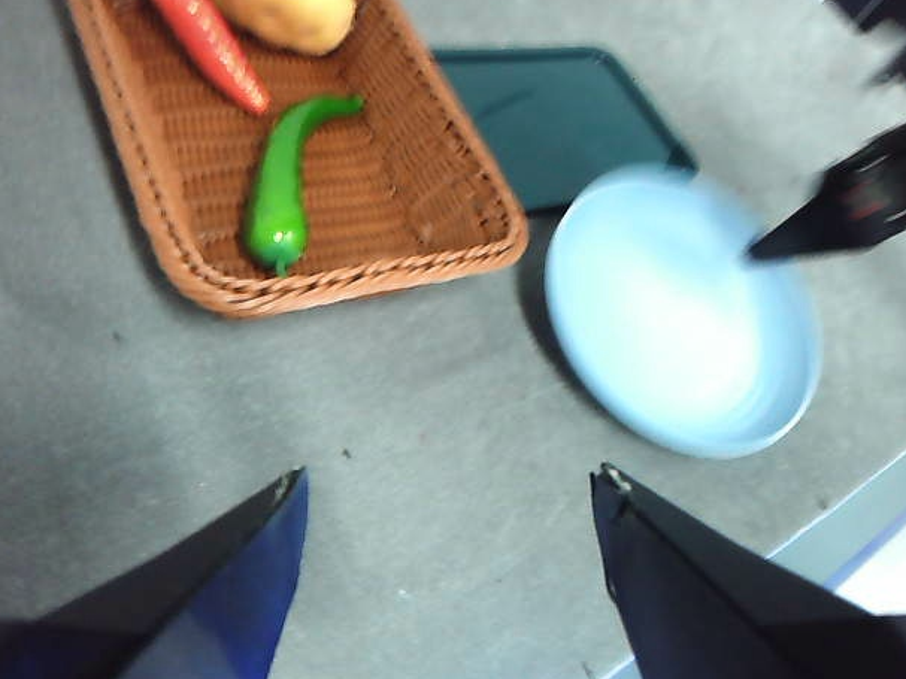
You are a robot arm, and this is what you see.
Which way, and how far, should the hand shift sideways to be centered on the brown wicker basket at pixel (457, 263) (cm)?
right: 0.2 cm
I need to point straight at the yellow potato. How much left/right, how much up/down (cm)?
left: 10.1 cm, up: 11.8 cm
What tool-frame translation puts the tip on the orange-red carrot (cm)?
left: 13.7 cm, up: 9.7 cm, forward: 30.5 cm
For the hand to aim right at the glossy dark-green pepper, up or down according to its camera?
up
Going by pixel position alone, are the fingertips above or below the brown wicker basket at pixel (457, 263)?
below
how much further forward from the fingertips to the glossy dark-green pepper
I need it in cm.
23.6 cm
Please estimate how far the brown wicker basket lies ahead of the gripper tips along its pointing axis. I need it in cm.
22.4 cm
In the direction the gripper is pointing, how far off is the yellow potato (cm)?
34.4 cm
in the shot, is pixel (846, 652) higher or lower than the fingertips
lower
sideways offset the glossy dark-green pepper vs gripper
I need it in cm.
left: 8.7 cm
